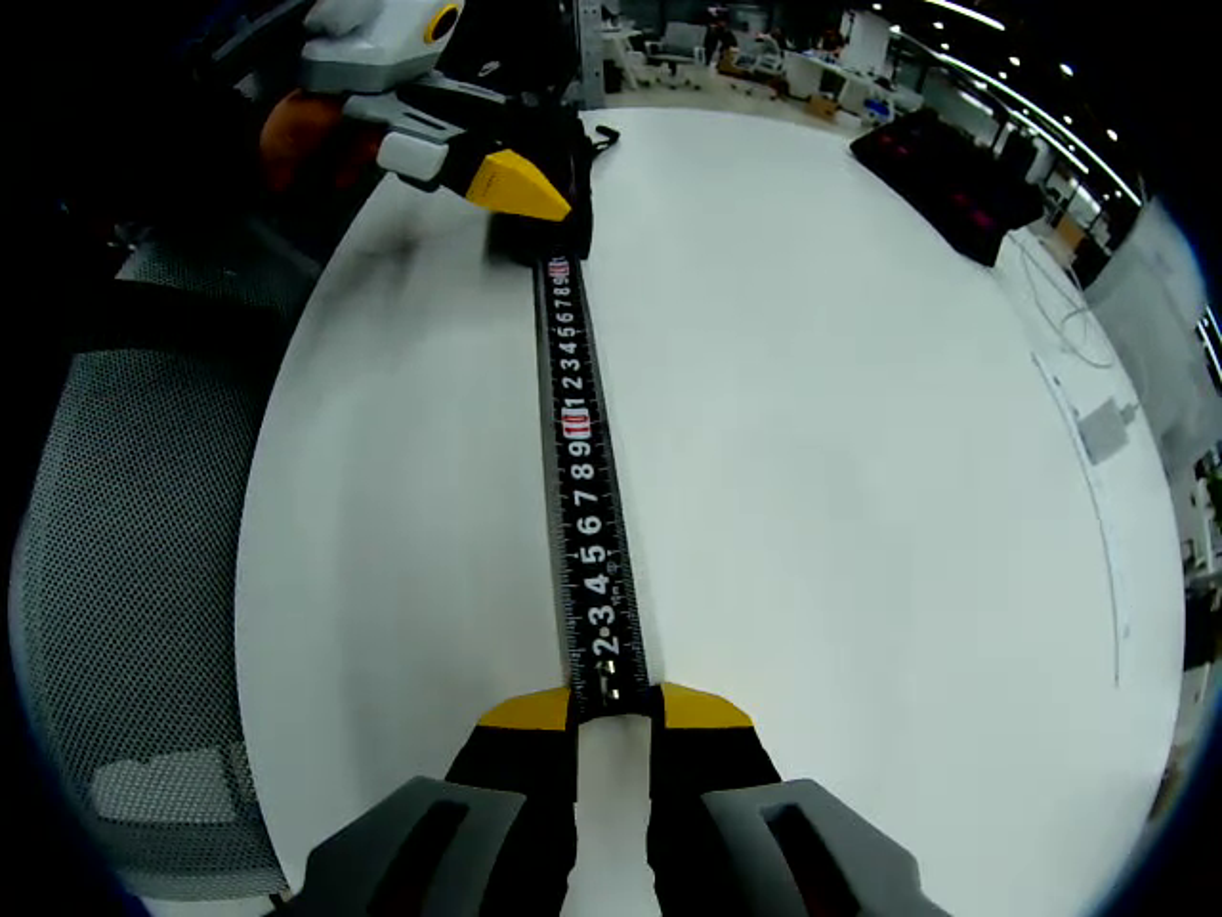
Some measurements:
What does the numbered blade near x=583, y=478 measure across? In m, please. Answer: Somewhere near 0.021 m.
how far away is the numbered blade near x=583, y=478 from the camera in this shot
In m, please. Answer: About 0.133 m from the camera.
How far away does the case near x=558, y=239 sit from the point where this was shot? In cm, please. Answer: Roughly 19.3 cm from the viewpoint.
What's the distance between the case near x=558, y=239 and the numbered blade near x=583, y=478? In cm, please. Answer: Around 14.9 cm.
